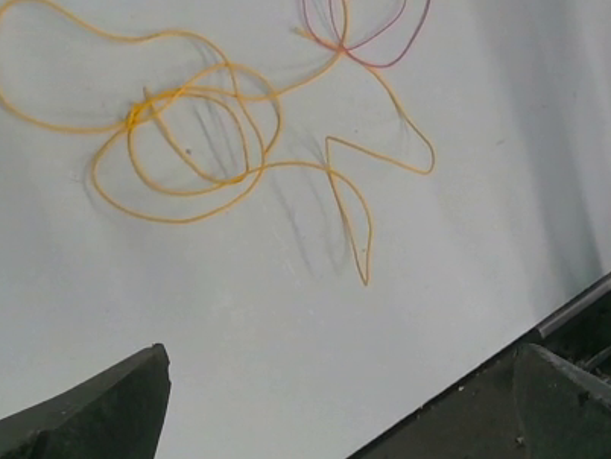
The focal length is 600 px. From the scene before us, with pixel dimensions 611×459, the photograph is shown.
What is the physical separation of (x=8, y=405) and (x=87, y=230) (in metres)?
0.110

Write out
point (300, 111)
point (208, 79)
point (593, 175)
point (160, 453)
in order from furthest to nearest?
1. point (593, 175)
2. point (300, 111)
3. point (208, 79)
4. point (160, 453)

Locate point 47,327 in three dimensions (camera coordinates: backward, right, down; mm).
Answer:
(-353, -151, 58)

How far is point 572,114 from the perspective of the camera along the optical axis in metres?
0.546

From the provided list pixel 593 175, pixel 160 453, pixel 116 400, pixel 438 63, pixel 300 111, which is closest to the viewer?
pixel 116 400

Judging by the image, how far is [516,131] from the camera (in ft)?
1.689

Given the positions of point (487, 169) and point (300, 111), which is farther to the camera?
point (487, 169)

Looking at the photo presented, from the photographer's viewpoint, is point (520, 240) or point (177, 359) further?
point (520, 240)

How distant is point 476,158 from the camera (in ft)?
1.623

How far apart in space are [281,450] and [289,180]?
19.1 centimetres

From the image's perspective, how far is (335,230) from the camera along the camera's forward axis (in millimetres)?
437

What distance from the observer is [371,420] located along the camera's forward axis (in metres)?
0.443

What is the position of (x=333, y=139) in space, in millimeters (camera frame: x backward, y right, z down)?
(-432, 21, -64)

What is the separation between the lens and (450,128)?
485 mm

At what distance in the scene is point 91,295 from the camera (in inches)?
14.37

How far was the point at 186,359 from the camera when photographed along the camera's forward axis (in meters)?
0.386

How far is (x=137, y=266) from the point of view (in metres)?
0.377

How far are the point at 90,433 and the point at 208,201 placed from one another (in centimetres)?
29.9

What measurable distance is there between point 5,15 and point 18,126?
2.41 inches

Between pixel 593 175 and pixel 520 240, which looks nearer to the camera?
pixel 520 240

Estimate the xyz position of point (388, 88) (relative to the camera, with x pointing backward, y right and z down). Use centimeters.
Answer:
(-46.0, 6.4, -10.6)

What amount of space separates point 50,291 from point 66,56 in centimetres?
13.7

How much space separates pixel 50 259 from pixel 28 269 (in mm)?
13
